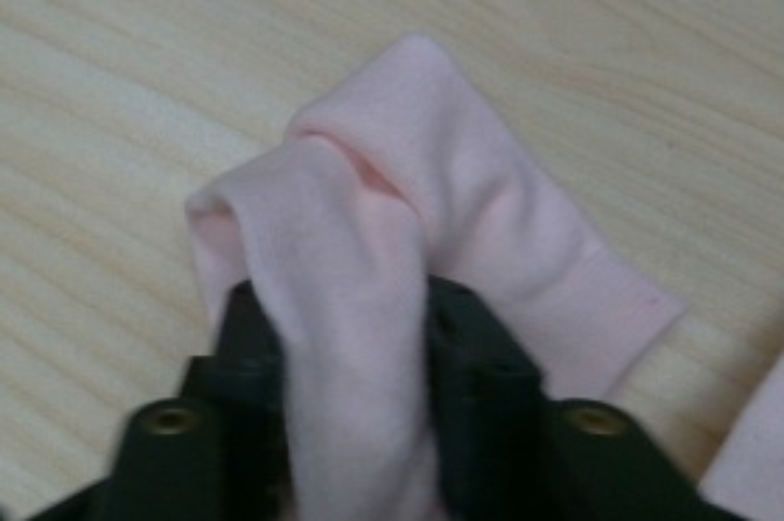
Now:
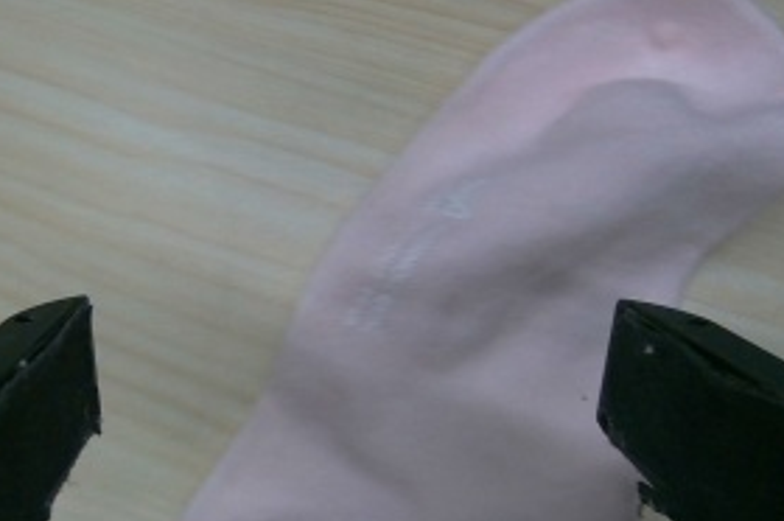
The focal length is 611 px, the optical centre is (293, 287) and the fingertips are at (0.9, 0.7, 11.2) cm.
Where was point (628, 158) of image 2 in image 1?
out of view
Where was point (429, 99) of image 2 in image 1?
[779, 262]
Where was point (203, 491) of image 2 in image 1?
out of view
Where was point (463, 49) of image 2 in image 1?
out of view
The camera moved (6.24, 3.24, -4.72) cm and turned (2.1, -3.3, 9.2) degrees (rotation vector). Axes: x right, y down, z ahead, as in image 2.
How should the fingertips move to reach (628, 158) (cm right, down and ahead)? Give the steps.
Match in image 1: out of view, so can't triangulate
Estimated depth ≈ 14.6 cm
Right of the camera = (x − centre x) × depth / focal length = (628 − 293) × 14.6 / 611 = 8.0 cm
Down from the camera = (y − centre y) × depth / focal length = (158 − 287) × 14.6 / 611 = -3.1 cm
From the fingertips = (right, down, depth) − fingertips = (8.0, -3.1, 14.6) − (0.9, 0.7, 11.2) = (7.1, -3.8, 3.4) cm
Would the fingertips close on that exact spot? no
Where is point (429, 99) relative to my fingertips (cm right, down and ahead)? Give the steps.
Match in image 1: (779, 262)
Lens distortion: small
With the camera's turn undone = (779, 262) rotated by (-2.1, 3.3, -9.2) degrees = (828, 200)
Disparity in x = 828 − 429 = 399 px
Pixels from centre = 828 − 293 = 535 px
Depth = (focal length × move right − pixels from centre × move ahead) / disparity = (611 × 6.24 − 535 × (-4.72)) / 399 = (3812.64 − (-2525.2)) / 399 = 6337.84 / 399 = 15.9 cm
Right of the camera = (x − centre x) × depth / focal length = (429 − 293) × 15.9 / 611 = 3.5 cm
Down from the camera = (y − centre y) × depth / focal length = (99 − 287) × 15.9 / 611 = -4.9 cm
From the fingertips = (right, down, depth) − fingertips = (3.5, -4.9, 15.9) − (0.9, 0.7, 11.2) = (2.6, -5.6, 4.7) cm
Would the fingertips close on that exact spot? no
